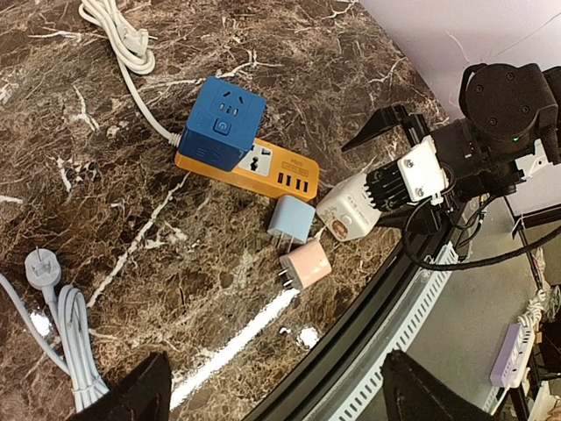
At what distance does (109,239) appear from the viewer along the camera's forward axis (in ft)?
0.862

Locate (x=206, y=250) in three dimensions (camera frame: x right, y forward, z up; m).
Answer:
(-0.068, 0.302, -0.040)

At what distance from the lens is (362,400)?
1.088 feet

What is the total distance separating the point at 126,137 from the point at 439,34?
26.40 inches

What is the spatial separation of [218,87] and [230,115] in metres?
0.029

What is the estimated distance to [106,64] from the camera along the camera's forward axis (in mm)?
297

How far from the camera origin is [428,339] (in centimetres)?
40.2

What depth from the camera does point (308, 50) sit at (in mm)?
439

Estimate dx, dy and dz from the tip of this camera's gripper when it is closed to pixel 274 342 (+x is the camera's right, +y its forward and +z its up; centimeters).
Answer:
(-0.1, 21.5, -8.8)

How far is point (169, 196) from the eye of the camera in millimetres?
298

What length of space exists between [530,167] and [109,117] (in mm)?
583

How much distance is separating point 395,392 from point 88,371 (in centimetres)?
24.3

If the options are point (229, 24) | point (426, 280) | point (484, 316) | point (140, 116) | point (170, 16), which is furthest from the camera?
point (484, 316)

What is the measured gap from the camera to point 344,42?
0.486 m

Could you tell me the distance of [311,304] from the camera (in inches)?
13.25

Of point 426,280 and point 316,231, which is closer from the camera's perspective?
point 316,231

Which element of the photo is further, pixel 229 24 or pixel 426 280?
pixel 426 280

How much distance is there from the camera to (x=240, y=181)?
318 millimetres

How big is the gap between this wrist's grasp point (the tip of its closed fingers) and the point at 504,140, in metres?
0.204

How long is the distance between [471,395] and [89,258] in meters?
0.673

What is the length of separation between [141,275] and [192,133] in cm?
14.4

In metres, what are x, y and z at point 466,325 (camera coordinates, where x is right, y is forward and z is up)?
(0.359, 0.451, -0.211)

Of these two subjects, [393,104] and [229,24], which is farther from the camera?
[393,104]

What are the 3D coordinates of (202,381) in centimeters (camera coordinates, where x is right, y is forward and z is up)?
(-7.2, 26.6, -17.1)

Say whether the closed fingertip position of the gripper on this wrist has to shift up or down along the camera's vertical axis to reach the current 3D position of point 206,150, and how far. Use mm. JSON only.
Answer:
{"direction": "up", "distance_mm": 108}

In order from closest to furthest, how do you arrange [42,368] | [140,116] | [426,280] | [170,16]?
1. [42,368]
2. [140,116]
3. [170,16]
4. [426,280]

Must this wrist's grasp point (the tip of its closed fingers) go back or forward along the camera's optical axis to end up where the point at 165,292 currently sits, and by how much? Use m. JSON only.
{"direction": "forward", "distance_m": 0.182}
